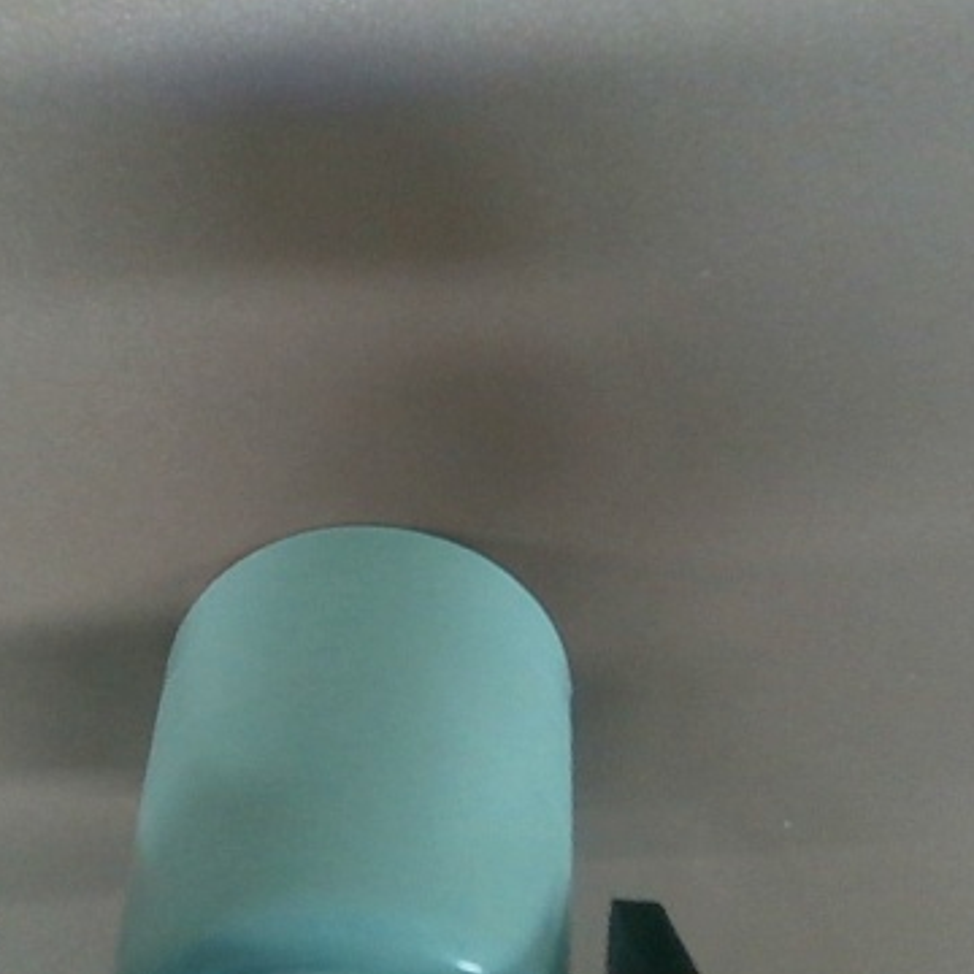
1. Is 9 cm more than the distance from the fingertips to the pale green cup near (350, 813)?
Yes.
